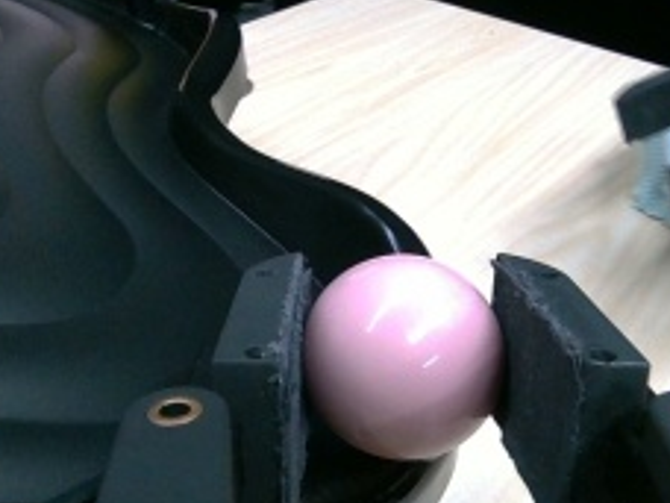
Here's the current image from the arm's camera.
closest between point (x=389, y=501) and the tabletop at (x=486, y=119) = point (x=389, y=501)
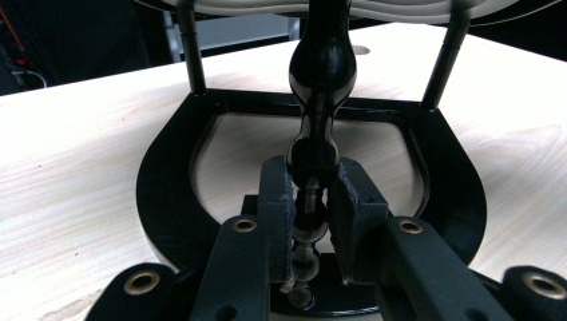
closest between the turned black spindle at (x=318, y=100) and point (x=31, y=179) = turned black spindle at (x=318, y=100)
